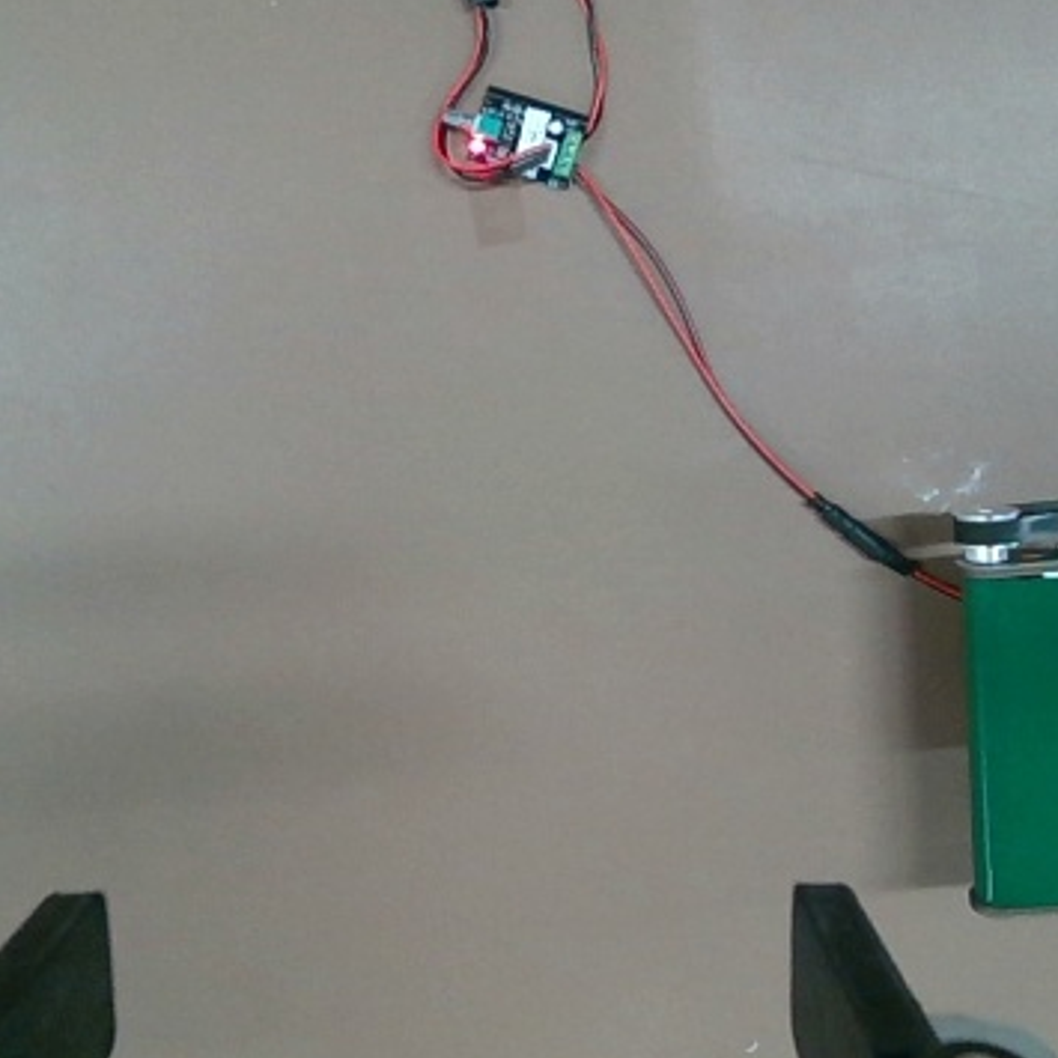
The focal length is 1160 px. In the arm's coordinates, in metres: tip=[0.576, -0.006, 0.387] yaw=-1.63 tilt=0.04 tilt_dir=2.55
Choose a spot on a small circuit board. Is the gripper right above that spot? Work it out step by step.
Small circuit board: at (517, 123)
Spot straight below the gripper: (527, 505)
Gap right in the image ≈ -0.001 m
Gap up in the image ≈ 0.177 m
Image right, in the arm's axes = (cos(yaw), sin(yaw)) = (cos(-1.63), sin(-1.63)) = (-0.059, -0.998)
Image up, in the arm's axes = (-sin(yaw), cos(yaw)) = (0.998, -0.059)
Move = gap right × image right + gap up × image up = -0.001 × (-0.059, -0.998) + 0.177 × (0.998, -0.059) = (0.177, -0.009) m
Goal = tip + move = (0.576, -0.006) + (0.177, -0.009) = (0.753, -0.015) m
Length of the move = √(0.177² + (-0.009)²) = 0.177 m
Lined up (within 0.02 m)? 0.177 ≥ 0.02, so no
